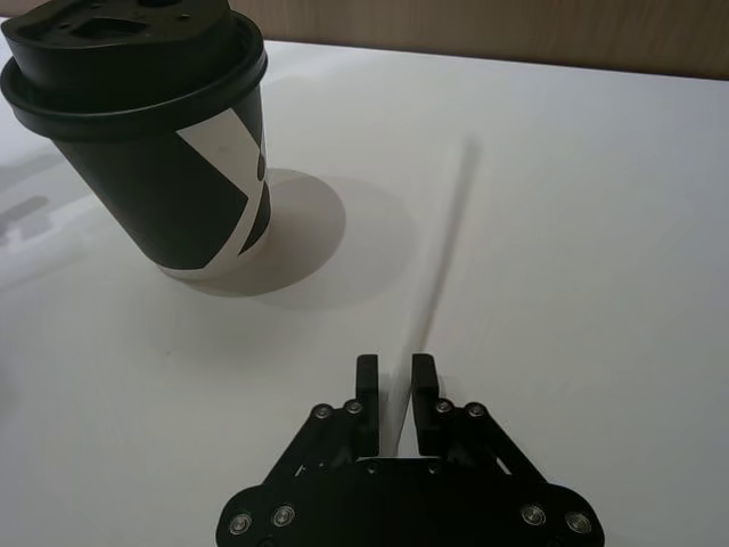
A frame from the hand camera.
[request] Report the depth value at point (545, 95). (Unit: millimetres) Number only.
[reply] 316
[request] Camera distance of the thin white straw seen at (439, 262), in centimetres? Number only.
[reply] 21.6
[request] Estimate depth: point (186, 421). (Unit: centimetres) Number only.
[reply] 16.7
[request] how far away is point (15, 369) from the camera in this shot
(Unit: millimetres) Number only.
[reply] 184
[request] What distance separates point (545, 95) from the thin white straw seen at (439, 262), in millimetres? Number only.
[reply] 183
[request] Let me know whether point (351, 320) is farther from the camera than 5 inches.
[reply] yes
